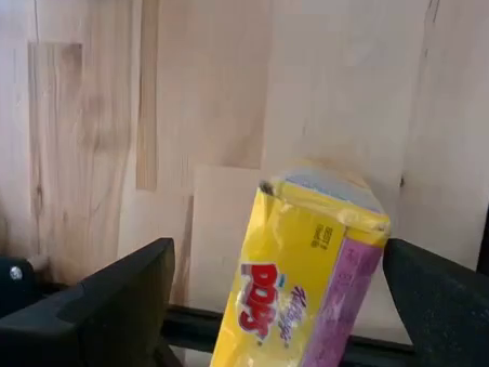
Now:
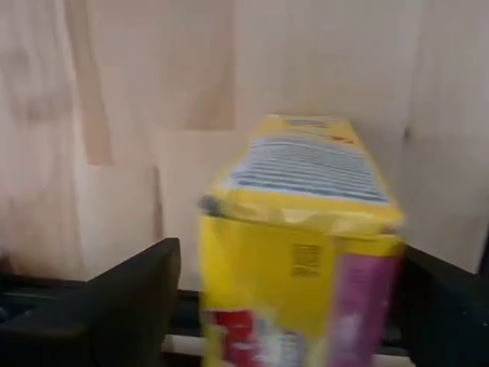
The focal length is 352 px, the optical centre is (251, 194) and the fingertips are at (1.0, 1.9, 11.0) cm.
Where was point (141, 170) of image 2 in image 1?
[178, 197]
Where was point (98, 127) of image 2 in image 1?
[149, 159]
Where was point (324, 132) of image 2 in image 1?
[340, 175]
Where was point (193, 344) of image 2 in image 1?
[202, 361]
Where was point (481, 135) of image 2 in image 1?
[466, 186]
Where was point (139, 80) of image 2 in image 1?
[187, 125]
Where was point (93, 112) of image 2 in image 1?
[147, 147]
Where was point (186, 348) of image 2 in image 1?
[196, 365]
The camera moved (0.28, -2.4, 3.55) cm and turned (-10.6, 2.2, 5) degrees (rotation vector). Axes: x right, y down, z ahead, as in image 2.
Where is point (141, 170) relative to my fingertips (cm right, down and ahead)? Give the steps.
In image 1: (178, 197)
Lens distortion: small
With the camera's turn undone = (178, 197) rotated by (10.6, -2.2, -5) degrees = (160, 138)
Disparity in y = 138 - 170 = -32 px
Pixels from centre = 138 - 194 = -56 px
Depth = (focal length * move down - pixels from centre * move ahead) / disparity = (352 * (-2.4) - (-56) * 3.55) / (-32) = (-844.8 - (-198.8)) / (-32) = -646 / (-32) = 20.2 cm
Right of the camera = (x - centre x) * depth / focal length = (141 - 251) * 20.2 / 352 = -6.3 cm
Down from the camera = (y - centre y) * depth / focal length = (170 - 194) * 20.2 / 352 = -1.4 cm
Offset = (right, down, depth) - fingertips = (-6.3, -1.4, 20.2) - (1.0, 1.9, 11.0) = (-7.3, -3.3, 9.2) cm
Between the fingers? no
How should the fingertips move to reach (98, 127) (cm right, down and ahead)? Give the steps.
In image 1: (149, 159)
Lens distortion: small
With the camera's turn undone = (149, 159) rotated by (10.6, -2.2, -5) degrees = (125, 101)
Disparity in x = 125 - 98 = 27 px
Pixels from centre = 125 - 251 = -126 px
Depth = (focal length * move right - pixels from centre * move ahead) / disparity = (352 * 0.28 - (-126) * 3.55) / 27 = (98.56 - (-447.3)) / 27 = 545.86 / 27 = 20.2 cm
Right of the camera = (x - centre x) * depth / focal length = (98 - 251) * 20.2 / 352 = -8.8 cm
Down from the camera = (y - centre y) * depth / focal length = (127 - 194) * 20.2 / 352 = -3.8 cm
Offset = (right, down, depth) - fingertips = (-8.8, -3.8, 20.2) - (1.0, 1.9, 11.0) = (-9.8, -5.7, 9.2) cm
Between the fingers? no
